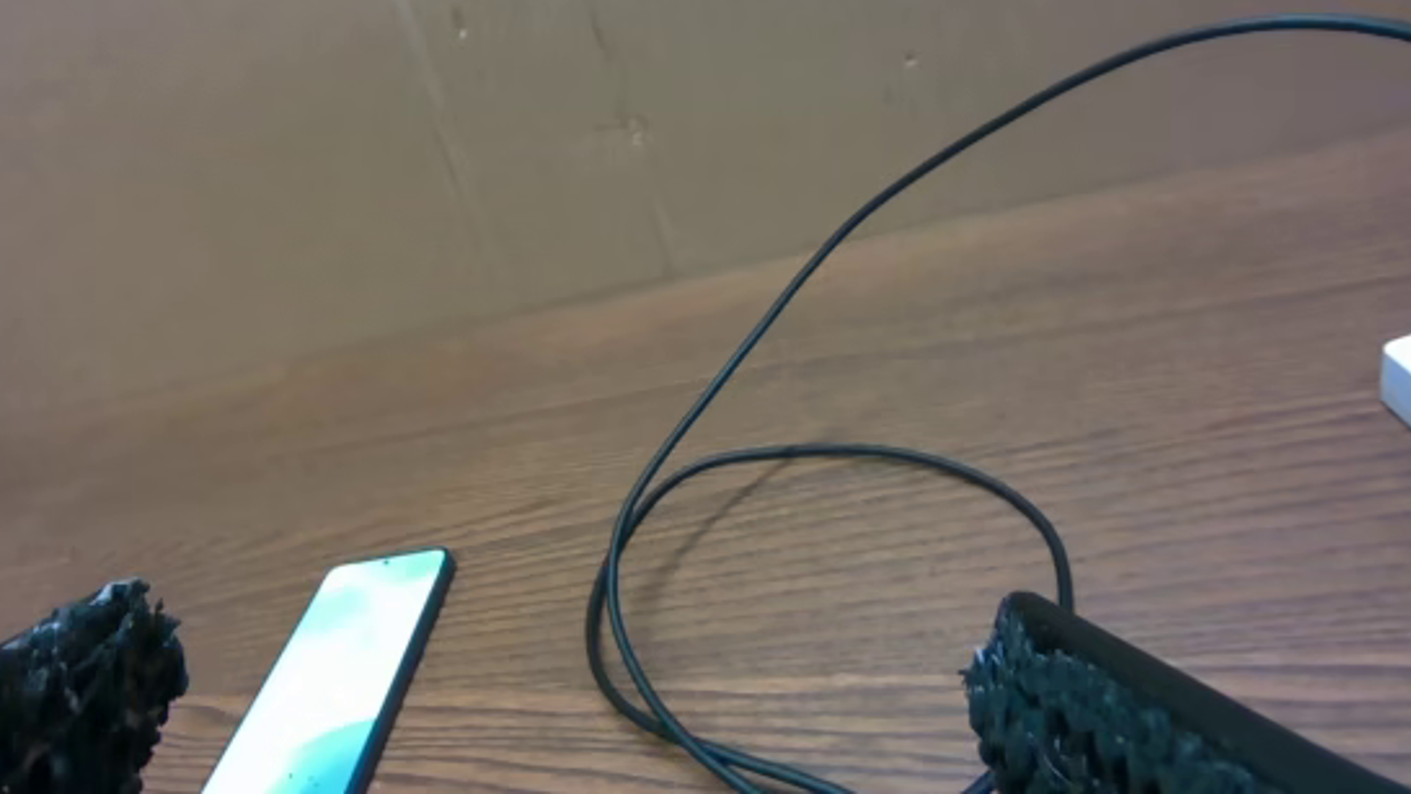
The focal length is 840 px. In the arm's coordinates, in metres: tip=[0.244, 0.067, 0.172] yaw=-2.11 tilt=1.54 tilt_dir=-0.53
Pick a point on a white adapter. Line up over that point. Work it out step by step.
White adapter: pixel (1399, 381)
Where the gripper would land: below the image
Error right in the image ~ 0.256 m
Error up in the image ~ 0.197 m
Image right, in the arm's axes = (cos(yaw), sin(yaw)) = (cos(-2.11), sin(-2.11)) = (-0.513, -0.858)
Image up, in the arm's axes = (-sin(yaw), cos(yaw)) = (0.858, -0.513)
Move = error right * image right + error up * image up = 0.256 * (-0.513, -0.858) + 0.197 * (0.858, -0.513) = (0.038, -0.321) m
Goal = tip + move = (0.244, 0.067) + (0.038, -0.321) = (0.282, -0.254) m
Distance to move = sqrt(0.038**2 + (-0.321)**2) = 0.323 m
Lined up before the move (within 0.02 m)? 0.323 >= 0.02, so no
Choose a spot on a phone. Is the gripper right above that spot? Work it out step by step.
Phone: pixel (308, 743)
Where the gripper would land: below the image
Error right in the image ~ -0.182 m
Error up in the image ~ 0.159 m
Image right, in the arm's axes = (cos(yaw), sin(yaw)) = (cos(-2.11), sin(-2.11)) = (-0.513, -0.858)
Image up, in the arm's axes = (-sin(yaw), cos(yaw)) = (0.858, -0.513)
Move = error right * image right + error up * image up = -0.182 * (-0.513, -0.858) + 0.159 * (0.858, -0.513) = (0.230, 0.075) m
Goal = tip + move = (0.244, 0.067) + (0.230, 0.075) = (0.474, 0.142) m
Distance to move = sqrt(0.230**2 + 0.075**2) = 0.242 m
Lined up (within 0.02 m)? 0.242 >= 0.02, so no
